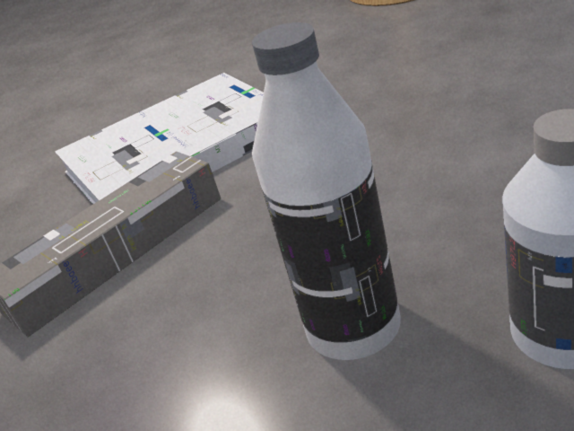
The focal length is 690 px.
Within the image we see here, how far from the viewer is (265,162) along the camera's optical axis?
1.134 feet

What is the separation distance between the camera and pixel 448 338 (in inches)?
16.01

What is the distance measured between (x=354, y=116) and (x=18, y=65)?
2.590 feet

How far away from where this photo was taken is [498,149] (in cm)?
55.4

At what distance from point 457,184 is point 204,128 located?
0.25 metres

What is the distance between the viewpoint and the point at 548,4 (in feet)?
2.50

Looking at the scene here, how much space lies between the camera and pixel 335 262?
1.209ft

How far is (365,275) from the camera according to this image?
1.243 ft

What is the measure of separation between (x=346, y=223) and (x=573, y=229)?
109mm

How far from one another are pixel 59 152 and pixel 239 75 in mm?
224

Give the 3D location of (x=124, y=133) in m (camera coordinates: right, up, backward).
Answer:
(-0.158, 0.080, -0.680)

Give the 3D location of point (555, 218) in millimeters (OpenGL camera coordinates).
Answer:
(125, -1, -320)

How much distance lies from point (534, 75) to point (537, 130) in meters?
0.35

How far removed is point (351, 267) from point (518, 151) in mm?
243

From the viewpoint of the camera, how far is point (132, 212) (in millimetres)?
532

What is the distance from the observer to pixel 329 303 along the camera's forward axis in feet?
1.27

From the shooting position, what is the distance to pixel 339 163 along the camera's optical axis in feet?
1.11

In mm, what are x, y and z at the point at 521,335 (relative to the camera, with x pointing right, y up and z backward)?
(130, -66, -379)
